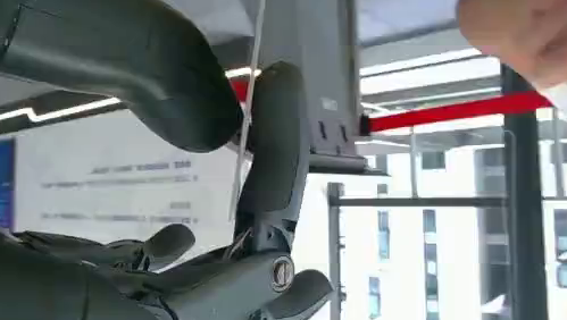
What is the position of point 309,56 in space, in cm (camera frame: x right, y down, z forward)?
(6.0, -25.3, 120.2)

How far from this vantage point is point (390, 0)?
8.698ft

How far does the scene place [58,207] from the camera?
358.4cm

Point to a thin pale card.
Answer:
(253, 75)

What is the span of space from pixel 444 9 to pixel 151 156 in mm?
1993

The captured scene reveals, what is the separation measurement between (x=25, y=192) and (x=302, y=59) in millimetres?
3427

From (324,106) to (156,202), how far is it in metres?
2.174

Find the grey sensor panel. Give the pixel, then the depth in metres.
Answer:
(315, 6), 1.257 metres

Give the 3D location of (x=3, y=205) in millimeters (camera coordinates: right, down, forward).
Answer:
(-2341, 386, 3932)

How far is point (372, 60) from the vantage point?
337.0 cm

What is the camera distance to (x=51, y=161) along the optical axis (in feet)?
12.144

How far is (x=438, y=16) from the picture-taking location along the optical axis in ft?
9.489

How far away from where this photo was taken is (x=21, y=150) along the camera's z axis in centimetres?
394.5

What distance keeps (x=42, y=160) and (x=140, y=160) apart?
106.6 centimetres

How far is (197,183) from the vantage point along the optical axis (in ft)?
9.892

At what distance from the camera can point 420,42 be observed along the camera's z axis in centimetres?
319.7
